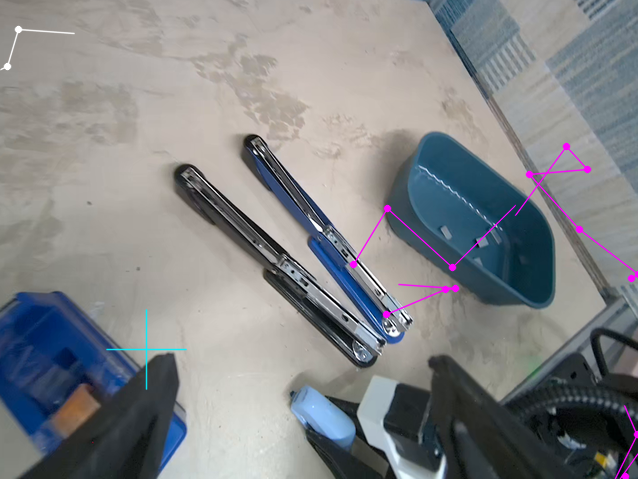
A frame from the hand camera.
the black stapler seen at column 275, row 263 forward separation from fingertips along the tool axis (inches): 8
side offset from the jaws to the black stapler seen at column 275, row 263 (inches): left by 1
